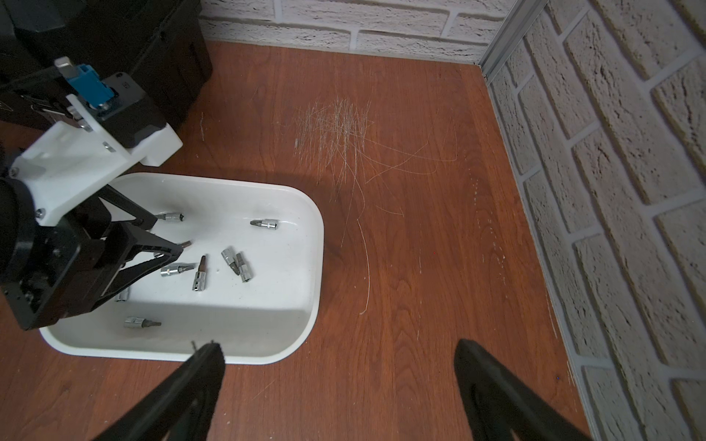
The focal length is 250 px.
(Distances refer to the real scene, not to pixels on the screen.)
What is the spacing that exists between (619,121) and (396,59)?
0.334 meters

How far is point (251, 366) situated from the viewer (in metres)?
0.268

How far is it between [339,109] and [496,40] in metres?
0.335

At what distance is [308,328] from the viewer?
0.228 m

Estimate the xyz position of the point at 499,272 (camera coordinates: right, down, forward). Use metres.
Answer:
(0.216, 0.071, 0.335)

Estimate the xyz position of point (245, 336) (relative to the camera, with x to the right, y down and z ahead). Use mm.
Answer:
(-105, 122, 271)

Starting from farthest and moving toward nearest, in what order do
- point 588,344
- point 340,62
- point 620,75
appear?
point 340,62 → point 588,344 → point 620,75

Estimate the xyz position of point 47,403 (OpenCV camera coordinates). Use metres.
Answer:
(-0.286, 0.170, 0.240)

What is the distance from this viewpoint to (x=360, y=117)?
40.9 centimetres

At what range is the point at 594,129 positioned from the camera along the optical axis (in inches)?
12.79

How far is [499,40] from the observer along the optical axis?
0.459 meters

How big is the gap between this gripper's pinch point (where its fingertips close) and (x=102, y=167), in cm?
17.4

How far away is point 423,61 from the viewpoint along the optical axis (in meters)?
0.473

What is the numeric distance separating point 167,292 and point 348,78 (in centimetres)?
40.6

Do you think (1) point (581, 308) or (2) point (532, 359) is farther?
(1) point (581, 308)

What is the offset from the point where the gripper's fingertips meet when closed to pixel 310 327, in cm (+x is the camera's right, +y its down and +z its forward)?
(-2.9, 4.5, 13.4)

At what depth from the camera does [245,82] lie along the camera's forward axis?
411mm

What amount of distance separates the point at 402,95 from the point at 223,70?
1.009 ft

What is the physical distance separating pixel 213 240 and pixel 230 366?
0.136 m

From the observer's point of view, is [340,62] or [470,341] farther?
[340,62]

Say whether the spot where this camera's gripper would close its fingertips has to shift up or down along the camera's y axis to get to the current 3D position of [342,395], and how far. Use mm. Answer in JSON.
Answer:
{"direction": "down", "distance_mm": 130}

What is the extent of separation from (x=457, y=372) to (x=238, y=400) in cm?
25.4

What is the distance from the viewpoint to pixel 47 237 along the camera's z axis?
0.519ft

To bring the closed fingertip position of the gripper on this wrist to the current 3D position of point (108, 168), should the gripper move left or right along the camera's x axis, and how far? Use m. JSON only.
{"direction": "left", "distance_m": 0.142}

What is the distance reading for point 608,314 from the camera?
0.307 m

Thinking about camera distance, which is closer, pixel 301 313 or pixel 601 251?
pixel 301 313

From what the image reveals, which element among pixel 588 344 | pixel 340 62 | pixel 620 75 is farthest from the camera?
pixel 340 62
